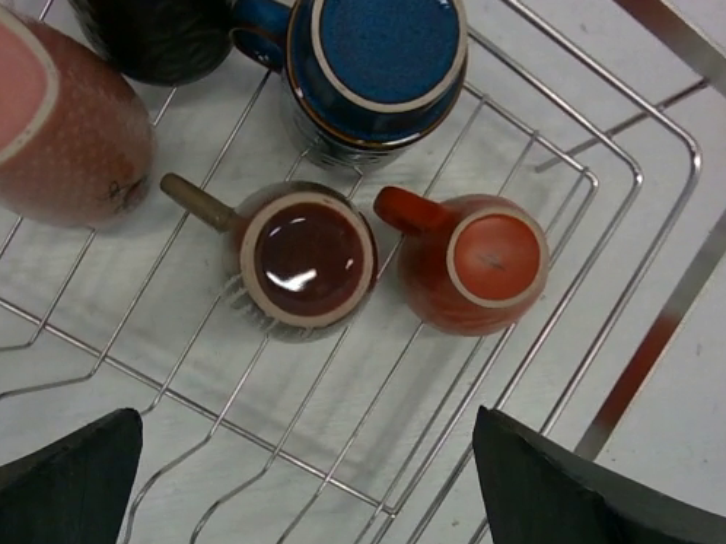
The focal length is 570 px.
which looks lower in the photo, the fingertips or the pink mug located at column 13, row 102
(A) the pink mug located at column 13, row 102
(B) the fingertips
(B)
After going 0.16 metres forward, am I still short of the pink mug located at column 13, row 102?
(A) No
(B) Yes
(A)
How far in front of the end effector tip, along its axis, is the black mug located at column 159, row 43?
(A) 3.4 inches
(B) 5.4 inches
(B)
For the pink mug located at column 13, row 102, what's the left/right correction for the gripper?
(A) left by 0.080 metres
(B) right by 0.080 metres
(A)
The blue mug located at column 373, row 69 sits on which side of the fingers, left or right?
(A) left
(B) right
(B)
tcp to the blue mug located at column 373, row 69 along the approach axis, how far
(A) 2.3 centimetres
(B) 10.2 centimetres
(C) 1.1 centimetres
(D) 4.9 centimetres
(B)
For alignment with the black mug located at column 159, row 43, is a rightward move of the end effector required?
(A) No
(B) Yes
(A)
